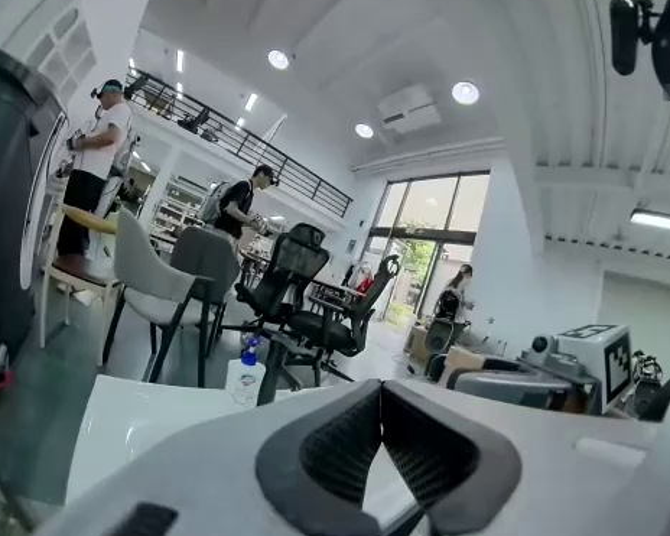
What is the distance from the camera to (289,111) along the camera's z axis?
575.8 centimetres

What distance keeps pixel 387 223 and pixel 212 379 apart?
19.341 feet

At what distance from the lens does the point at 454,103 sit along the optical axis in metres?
3.80

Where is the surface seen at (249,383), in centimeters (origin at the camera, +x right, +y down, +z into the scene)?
(-18.1, 23.1, 41.2)

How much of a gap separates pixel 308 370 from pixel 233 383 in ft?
4.71

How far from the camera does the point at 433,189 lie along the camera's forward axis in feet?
17.49

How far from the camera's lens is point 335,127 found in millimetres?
6217

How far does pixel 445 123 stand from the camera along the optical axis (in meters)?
4.49

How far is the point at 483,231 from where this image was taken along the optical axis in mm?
3635

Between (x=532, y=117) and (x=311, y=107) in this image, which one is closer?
(x=532, y=117)

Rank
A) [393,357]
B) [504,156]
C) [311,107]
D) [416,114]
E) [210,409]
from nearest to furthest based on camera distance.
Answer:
[210,409]
[393,357]
[504,156]
[416,114]
[311,107]

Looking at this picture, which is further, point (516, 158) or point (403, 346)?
point (403, 346)

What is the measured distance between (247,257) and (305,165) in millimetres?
5557

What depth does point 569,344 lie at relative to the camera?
0.12 m

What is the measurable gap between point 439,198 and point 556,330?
411.5cm

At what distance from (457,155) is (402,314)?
13.947 ft

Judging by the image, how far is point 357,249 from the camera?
656.3cm

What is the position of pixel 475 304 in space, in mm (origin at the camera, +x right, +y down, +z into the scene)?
(2454, 642, 3296)

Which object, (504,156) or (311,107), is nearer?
(504,156)

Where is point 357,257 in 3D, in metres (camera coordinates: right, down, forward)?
(0.653, -0.304, 6.457)

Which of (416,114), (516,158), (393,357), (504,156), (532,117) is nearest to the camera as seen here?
(532,117)

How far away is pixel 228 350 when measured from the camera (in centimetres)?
160.2

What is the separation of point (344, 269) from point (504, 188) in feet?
15.14
